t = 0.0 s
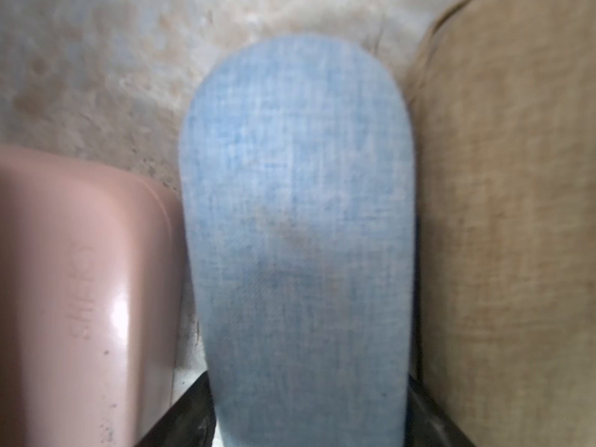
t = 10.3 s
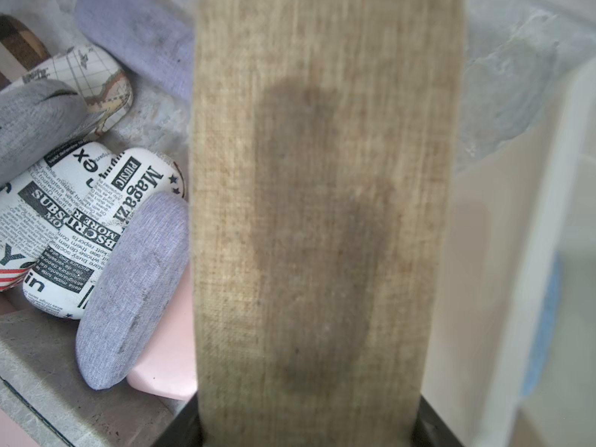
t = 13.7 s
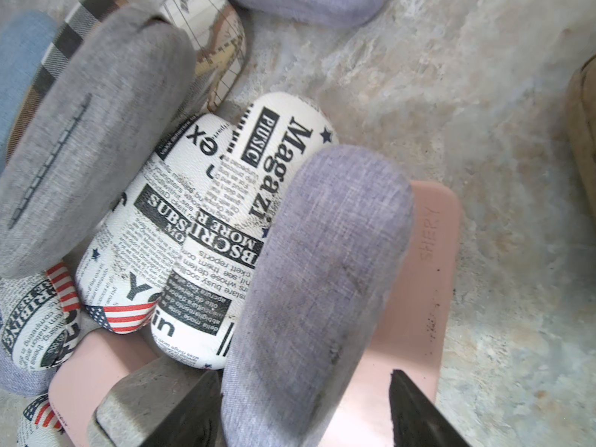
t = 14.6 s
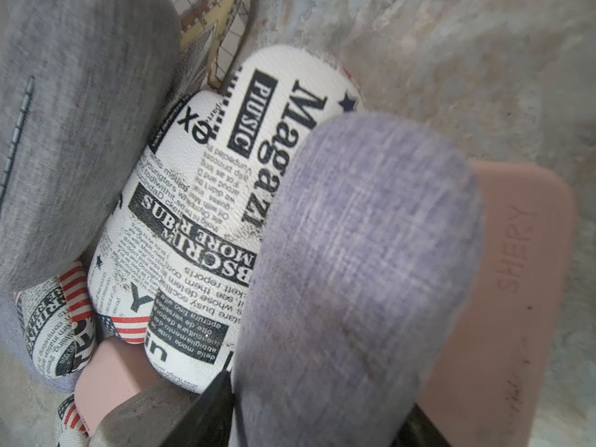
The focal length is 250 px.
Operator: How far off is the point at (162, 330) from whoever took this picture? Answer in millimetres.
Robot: 120 mm
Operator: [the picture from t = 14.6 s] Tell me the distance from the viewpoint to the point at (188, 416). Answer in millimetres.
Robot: 69 mm
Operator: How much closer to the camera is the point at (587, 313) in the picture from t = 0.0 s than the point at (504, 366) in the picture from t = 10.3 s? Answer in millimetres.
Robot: 40 mm
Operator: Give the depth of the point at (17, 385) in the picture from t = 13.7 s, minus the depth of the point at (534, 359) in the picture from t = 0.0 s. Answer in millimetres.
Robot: 132 mm
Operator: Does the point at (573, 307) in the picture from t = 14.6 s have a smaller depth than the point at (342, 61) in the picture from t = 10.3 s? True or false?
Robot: false
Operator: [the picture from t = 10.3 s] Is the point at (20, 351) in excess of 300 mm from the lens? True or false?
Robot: false
